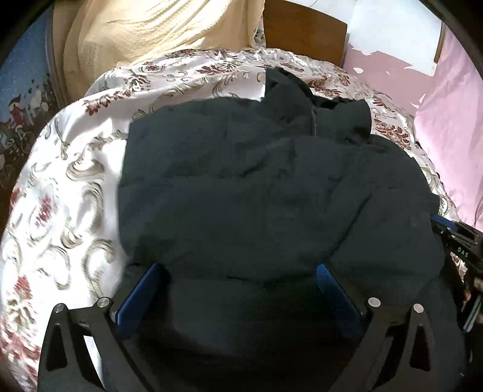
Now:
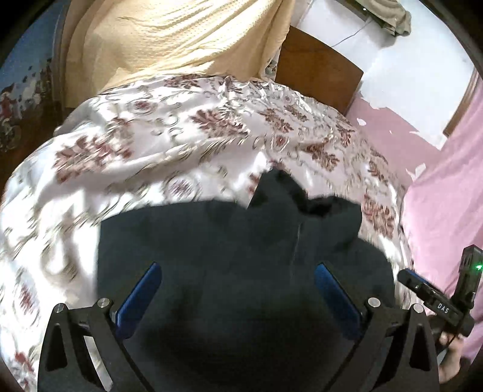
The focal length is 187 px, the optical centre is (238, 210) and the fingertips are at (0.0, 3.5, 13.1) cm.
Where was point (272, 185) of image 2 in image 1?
[278, 76]
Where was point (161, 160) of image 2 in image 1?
[179, 88]
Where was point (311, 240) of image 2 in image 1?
[326, 121]
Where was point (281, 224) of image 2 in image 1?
[295, 103]
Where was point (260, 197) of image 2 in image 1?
[271, 85]
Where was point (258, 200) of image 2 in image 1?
[269, 89]
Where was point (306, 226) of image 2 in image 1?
[318, 112]
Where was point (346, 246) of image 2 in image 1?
[365, 136]
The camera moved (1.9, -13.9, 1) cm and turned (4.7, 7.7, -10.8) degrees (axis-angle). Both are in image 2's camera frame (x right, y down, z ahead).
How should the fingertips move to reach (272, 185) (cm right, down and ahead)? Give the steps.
Match in image 1: (278, 76)
Lens distortion: too large to triangulate
Estimated depth: about 23.0 cm
Right of the camera = (x - centre x) * depth / focal length = (272 - 238) * 23.0 / 187 = 4.2 cm
Down from the camera = (y - centre y) * depth / focal length = (185 - 210) * 23.0 / 187 = -3.1 cm
From the fingertips = (right, down, depth) - fingertips = (4.2, -3.1, 23.0) - (0.0, 3.5, 13.1) = (4.2, -6.6, 9.9) cm
Between the fingers? no
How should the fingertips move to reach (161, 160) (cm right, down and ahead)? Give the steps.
Match in image 1: (179, 88)
Lens distortion: too large to triangulate
Estimated depth: about 26.3 cm
Right of the camera: about -12.0 cm
Down from the camera: about -7.7 cm
From the fingertips = (right, down, depth) - fingertips = (-12.0, -7.7, 26.3) - (0.0, 3.5, 13.1) = (-12.0, -11.2, 13.2) cm
Between the fingers? no
